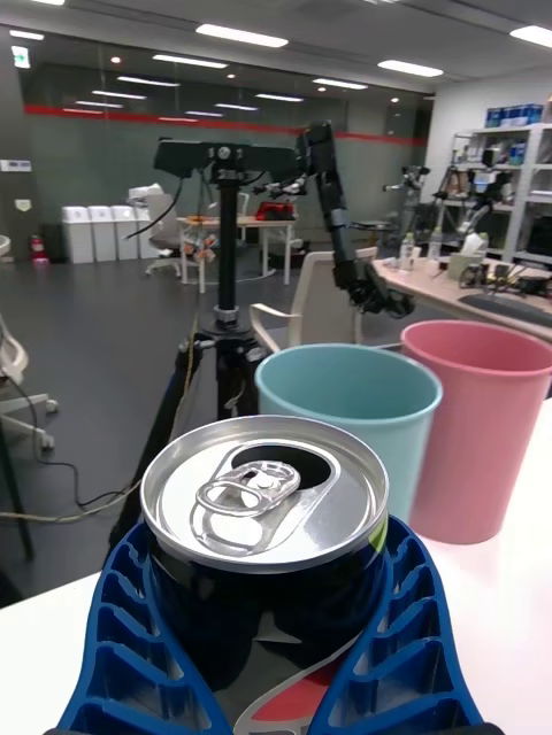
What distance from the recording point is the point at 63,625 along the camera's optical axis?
410mm

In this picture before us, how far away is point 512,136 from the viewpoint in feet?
21.69

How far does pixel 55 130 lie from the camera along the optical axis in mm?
5751

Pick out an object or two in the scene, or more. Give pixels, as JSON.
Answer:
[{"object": "can", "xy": [267, 541]}]

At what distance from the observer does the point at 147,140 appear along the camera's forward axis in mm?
6339

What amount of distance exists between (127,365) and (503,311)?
90.98 inches

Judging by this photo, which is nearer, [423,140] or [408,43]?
[408,43]

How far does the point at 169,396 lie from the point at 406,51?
6.89 meters

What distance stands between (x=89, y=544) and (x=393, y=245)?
7120 millimetres

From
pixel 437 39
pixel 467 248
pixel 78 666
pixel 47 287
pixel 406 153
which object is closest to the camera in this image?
pixel 78 666

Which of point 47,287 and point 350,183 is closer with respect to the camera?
point 47,287

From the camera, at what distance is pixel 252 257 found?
6.51m

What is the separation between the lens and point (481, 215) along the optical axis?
5.38 metres

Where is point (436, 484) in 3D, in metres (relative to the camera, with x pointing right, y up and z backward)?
(0.180, -0.127, -0.496)

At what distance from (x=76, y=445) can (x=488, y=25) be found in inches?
238.32

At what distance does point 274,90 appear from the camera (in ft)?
22.53

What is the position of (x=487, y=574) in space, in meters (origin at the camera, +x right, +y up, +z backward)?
(0.229, -0.221, -0.480)

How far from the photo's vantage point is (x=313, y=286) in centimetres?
191.5
